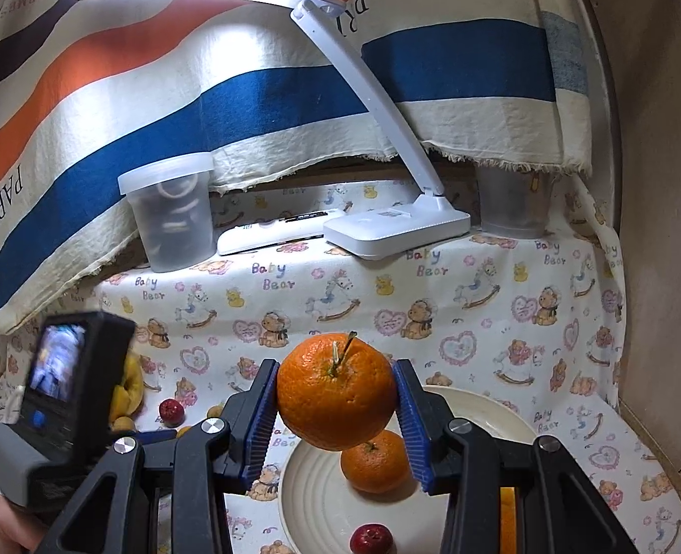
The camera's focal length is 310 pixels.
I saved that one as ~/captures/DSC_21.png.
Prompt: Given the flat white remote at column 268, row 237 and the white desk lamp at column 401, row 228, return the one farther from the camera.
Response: the flat white remote

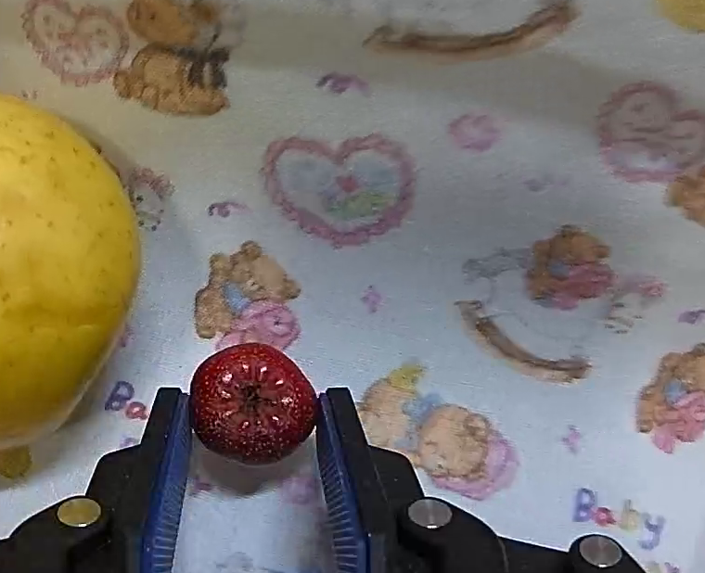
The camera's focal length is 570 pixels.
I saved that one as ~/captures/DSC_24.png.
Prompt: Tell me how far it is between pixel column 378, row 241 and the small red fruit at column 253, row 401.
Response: 51 millimetres

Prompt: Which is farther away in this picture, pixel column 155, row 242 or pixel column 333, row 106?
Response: pixel column 155, row 242

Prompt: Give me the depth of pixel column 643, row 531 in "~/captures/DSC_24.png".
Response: 132 millimetres

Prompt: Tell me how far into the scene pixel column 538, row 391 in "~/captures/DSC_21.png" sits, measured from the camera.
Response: 236 millimetres

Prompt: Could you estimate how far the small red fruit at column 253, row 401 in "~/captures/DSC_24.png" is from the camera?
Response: 111 millimetres

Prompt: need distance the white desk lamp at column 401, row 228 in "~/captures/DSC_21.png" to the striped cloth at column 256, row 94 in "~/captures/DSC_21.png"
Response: 180 millimetres

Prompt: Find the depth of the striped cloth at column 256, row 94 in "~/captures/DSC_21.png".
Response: 240 millimetres

